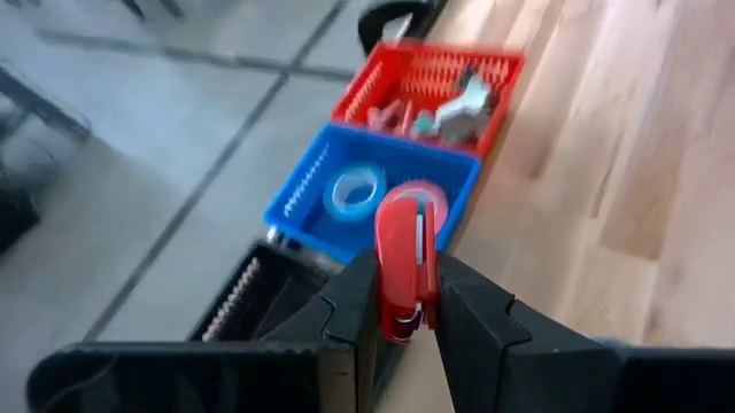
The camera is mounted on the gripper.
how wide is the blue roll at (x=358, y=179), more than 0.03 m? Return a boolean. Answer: true
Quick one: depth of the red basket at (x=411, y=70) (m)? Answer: 0.397 m
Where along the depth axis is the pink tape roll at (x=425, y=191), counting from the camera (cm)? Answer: 31.4 cm
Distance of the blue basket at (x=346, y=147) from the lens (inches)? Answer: 14.3 in
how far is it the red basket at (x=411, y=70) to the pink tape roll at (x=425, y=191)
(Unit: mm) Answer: 157 mm
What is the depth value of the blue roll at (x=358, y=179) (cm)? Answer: 35.4 cm
